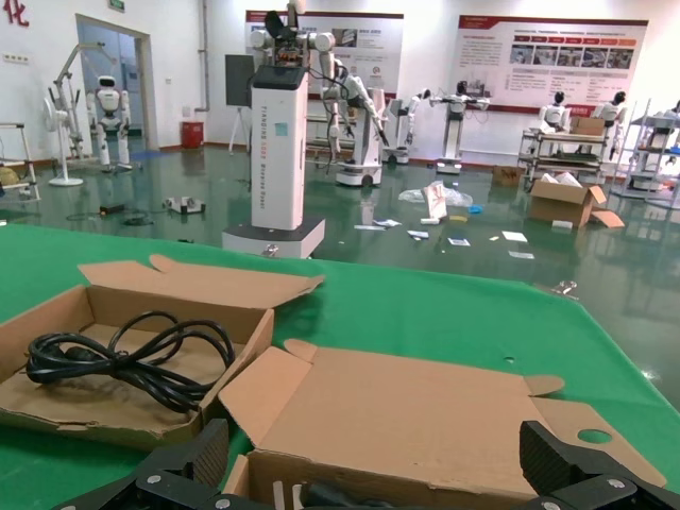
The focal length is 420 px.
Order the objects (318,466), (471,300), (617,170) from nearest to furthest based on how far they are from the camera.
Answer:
(318,466), (471,300), (617,170)

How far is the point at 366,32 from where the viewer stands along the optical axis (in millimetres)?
6485

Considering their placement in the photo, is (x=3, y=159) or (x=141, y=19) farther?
(x=141, y=19)

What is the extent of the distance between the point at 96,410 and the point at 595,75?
753.9cm

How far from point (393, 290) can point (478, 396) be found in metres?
0.291

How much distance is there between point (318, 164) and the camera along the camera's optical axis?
21.459 feet

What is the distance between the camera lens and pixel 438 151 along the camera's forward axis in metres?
6.771

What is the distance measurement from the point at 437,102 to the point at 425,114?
0.247 metres

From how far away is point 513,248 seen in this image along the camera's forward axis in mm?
3570

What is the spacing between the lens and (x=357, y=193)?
5.251 meters

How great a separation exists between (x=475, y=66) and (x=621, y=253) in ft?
13.292

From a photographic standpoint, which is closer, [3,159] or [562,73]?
[3,159]

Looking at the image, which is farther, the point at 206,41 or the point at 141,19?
the point at 206,41

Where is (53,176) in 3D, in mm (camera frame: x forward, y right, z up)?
(5247, -3678, 1028)

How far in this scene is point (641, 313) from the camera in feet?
8.211

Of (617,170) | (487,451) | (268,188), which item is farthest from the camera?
(617,170)

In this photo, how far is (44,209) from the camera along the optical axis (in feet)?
13.031

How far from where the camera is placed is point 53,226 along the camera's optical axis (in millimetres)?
3550

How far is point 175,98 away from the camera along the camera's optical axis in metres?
6.572

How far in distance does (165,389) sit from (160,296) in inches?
6.44

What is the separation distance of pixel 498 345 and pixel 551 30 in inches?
281.76

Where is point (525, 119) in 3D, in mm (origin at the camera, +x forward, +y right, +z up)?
(6451, 2855, 2153)

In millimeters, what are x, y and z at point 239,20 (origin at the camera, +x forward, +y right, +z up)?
(6560, -1632, 3765)
